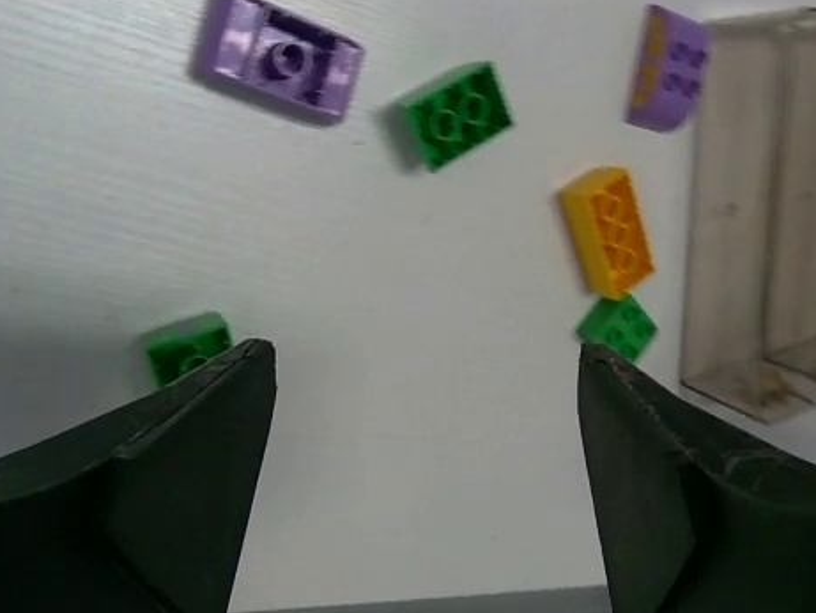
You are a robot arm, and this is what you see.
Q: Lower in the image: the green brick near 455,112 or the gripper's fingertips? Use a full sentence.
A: In the image, the gripper's fingertips appear lower than the green brick near 455,112.
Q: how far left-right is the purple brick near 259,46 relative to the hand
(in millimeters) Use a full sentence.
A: The sideways correction needed to align the end effector with the purple brick near 259,46 is 67 mm left.
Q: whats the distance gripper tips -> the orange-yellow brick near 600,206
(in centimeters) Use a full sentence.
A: Measured from the fingertips, the orange-yellow brick near 600,206 is 23.2 cm away.
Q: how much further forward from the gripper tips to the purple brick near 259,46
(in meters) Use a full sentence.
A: The axial distance from the jaws to the purple brick near 259,46 is 0.152 m.
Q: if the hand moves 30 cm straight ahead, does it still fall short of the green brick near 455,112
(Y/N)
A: N.
